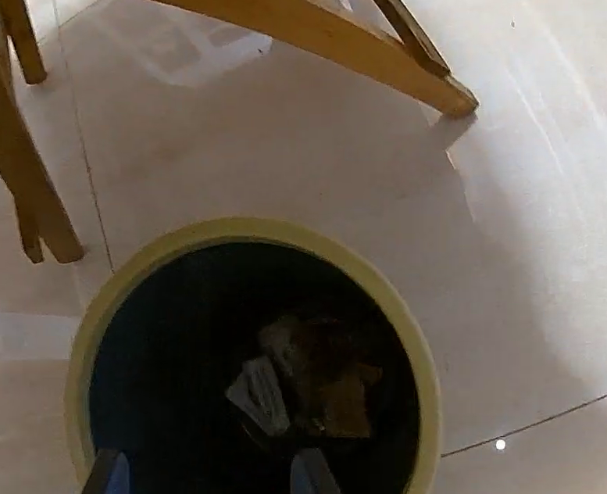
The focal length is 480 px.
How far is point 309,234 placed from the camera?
0.28m

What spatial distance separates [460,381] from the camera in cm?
45.8

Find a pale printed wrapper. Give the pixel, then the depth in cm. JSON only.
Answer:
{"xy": [259, 396], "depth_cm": 46.6}

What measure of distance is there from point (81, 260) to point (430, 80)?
47.2cm

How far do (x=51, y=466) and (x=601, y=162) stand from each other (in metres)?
0.80

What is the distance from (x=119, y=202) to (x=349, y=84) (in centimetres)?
32.1

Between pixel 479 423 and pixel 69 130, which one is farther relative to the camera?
pixel 69 130

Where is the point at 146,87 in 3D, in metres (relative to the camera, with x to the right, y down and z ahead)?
(-0.202, -0.224, 0.605)

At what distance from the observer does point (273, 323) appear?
0.48m

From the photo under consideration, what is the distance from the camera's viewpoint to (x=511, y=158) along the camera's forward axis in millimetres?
493

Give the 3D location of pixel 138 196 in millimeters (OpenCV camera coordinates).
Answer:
(-203, -68, 575)

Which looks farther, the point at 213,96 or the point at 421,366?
the point at 213,96

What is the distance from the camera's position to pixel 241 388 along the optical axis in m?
0.47

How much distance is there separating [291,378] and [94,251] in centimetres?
30.6

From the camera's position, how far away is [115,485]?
0.09m

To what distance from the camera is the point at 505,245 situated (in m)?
0.48

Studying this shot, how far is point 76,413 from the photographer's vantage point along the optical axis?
0.27 metres

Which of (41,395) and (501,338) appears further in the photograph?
(41,395)
